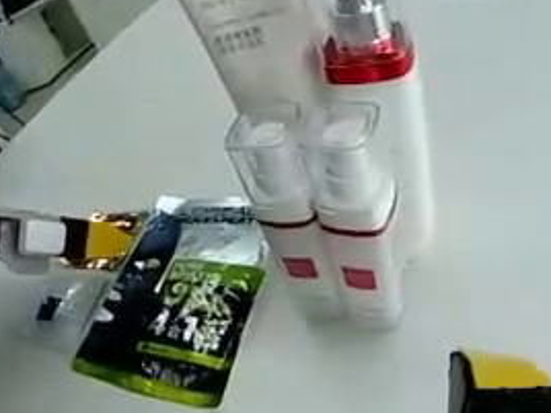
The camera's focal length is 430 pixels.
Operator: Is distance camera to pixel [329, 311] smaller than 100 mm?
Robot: No.
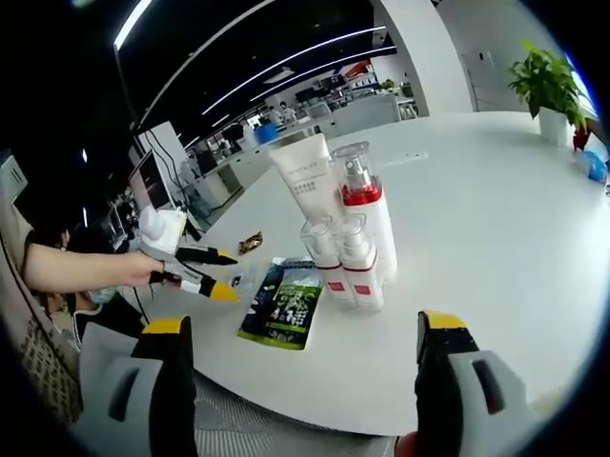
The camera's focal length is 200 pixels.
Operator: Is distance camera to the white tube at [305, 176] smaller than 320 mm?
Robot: Yes.
